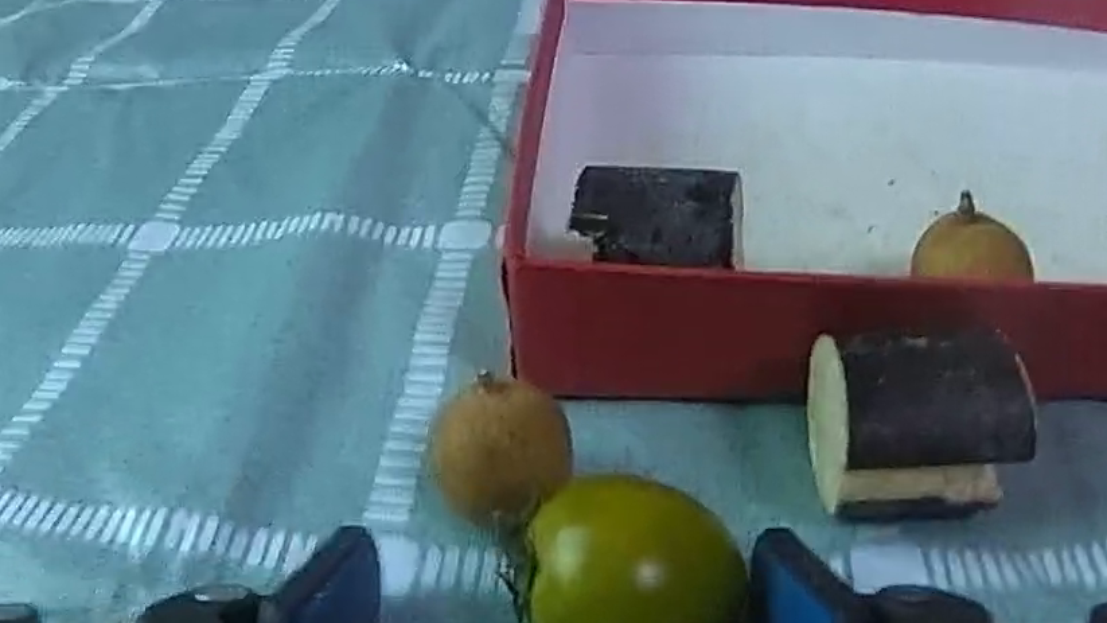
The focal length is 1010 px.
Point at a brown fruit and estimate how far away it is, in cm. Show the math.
Position in the image: (501, 447)
Edge pixels: (445, 504), (549, 397)
Size in pixels = √((549 - 445)² + (504 - 397)²) = 149 px
Real size ≈ 2.5 cm
Depth = focal length · real size / size in pixels = 1010 · 2.5 / 149 = 16.9 cm
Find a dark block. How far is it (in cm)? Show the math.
Position in the image: (659, 214)
Edge pixels: (571, 213), (739, 220)
Size in pixels = √((739 - 571)² + (220 - 213)²) = 168 px
Real size ≈ 3.3 cm
Depth = focal length · real size / size in pixels = 1010 · 3.3 / 168 = 19.8 cm
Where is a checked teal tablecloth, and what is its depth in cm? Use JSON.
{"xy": [128, 259], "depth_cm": 24.4}
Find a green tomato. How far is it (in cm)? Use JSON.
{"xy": [632, 581], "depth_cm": 13.1}
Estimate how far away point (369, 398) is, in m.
0.200
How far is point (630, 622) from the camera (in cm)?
13.1
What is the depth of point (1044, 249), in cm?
23.8
